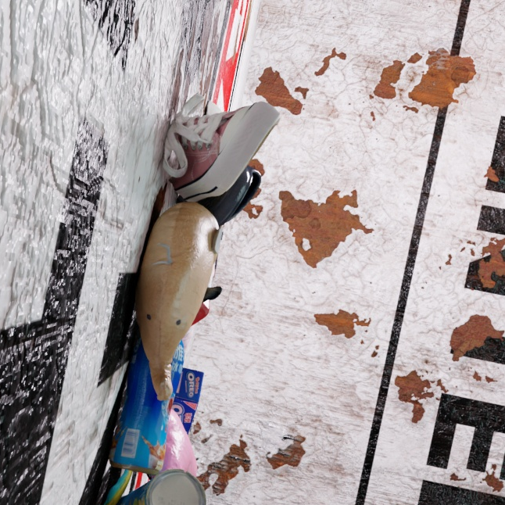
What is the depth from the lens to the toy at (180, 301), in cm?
79.1
